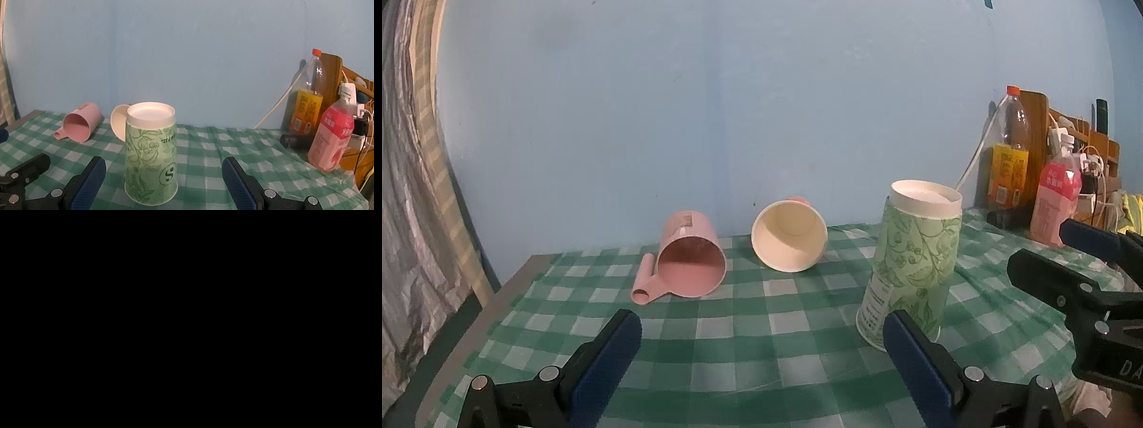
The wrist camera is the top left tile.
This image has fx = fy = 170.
Teleop here, how wide is the green floral paper cup located at <151, 156> so I can set the jaws? (in metres) A rough figure will do. Return JSON.
Answer:
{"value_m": 0.06}
What's the depth to the green floral paper cup located at <151, 156>? (in metres) A rough figure will do. Return JSON.
Answer:
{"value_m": 0.19}
